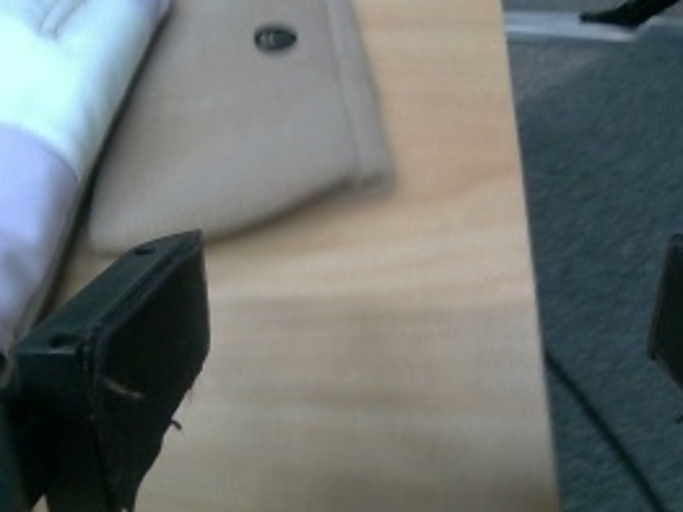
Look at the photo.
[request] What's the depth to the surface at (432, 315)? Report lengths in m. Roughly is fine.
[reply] 0.15m
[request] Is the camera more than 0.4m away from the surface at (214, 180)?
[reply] no
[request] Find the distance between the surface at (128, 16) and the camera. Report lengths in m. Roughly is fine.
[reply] 0.18m
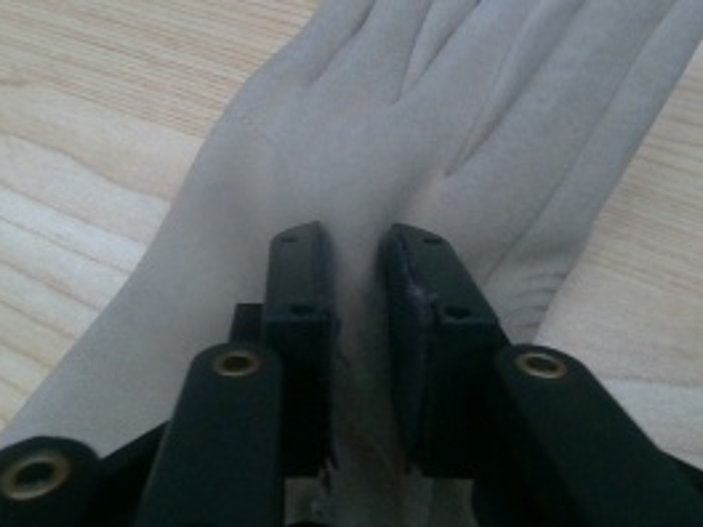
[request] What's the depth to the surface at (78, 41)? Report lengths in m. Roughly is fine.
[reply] 0.15m
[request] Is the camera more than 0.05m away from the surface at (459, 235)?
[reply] yes
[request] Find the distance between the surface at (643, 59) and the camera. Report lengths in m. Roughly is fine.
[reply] 0.14m
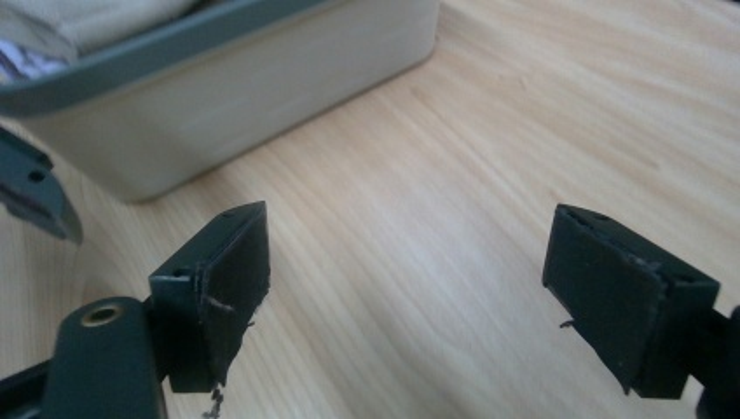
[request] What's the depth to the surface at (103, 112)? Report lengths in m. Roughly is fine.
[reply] 0.17m
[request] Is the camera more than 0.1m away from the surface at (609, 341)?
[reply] no
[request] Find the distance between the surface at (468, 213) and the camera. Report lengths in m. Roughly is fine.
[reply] 0.20m
